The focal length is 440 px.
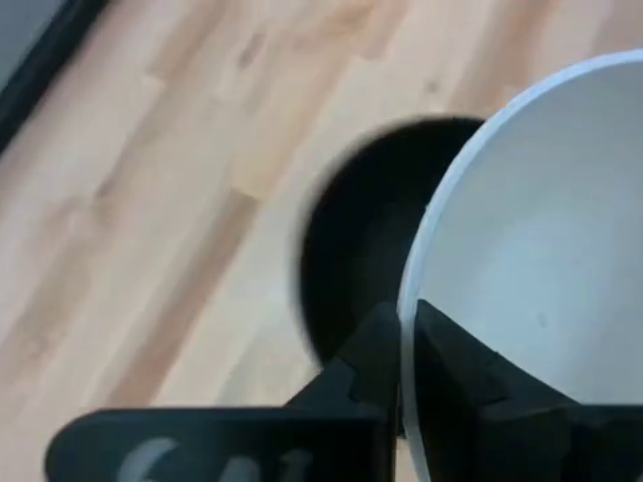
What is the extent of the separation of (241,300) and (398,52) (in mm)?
238

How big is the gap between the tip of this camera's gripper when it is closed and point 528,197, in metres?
0.058

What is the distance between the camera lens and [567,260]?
0.134 metres

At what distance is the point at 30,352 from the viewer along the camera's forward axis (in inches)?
13.83

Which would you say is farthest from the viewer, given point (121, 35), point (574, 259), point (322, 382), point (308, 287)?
point (121, 35)

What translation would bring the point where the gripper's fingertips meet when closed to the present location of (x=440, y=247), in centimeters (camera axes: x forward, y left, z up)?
(1.3, -1.4, 1.8)

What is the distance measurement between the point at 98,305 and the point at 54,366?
5.5 cm

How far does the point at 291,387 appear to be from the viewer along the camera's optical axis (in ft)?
1.034

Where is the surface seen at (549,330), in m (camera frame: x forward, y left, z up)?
(0.136, -0.075, -0.029)

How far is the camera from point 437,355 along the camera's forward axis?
0.244 feet

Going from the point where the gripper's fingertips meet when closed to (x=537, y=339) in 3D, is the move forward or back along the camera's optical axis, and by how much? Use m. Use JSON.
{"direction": "forward", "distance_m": 0.027}

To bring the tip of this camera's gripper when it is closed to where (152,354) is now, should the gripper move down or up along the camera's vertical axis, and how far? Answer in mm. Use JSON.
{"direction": "down", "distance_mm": 65}

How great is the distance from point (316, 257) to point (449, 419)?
130mm

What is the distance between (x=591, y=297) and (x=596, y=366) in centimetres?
2.3

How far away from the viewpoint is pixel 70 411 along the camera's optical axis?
33.7 centimetres

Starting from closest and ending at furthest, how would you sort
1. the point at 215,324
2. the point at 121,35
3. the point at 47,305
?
the point at 215,324 → the point at 47,305 → the point at 121,35

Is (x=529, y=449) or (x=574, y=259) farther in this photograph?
(x=574, y=259)

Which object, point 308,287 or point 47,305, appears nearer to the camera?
point 308,287

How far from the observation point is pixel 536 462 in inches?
1.60

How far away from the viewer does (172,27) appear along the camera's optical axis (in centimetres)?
39.7

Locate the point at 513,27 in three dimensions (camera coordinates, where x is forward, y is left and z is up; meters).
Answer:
(0.347, -0.160, 0.178)

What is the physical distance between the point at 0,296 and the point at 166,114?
0.196m

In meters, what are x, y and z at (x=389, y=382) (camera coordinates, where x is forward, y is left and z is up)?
(0.065, -0.010, -0.021)

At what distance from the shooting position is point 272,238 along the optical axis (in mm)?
341

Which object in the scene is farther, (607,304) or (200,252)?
(200,252)

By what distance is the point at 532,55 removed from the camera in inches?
13.35

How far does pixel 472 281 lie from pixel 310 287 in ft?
0.265
